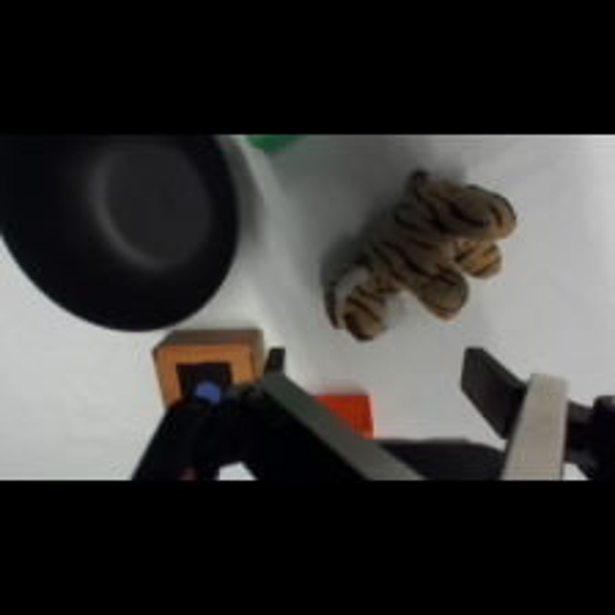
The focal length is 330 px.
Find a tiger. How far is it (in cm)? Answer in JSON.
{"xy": [418, 253], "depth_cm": 21.3}
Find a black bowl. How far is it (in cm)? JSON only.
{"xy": [116, 226], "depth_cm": 28.6}
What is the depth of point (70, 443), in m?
0.376
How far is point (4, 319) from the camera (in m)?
0.330
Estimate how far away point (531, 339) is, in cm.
28.9
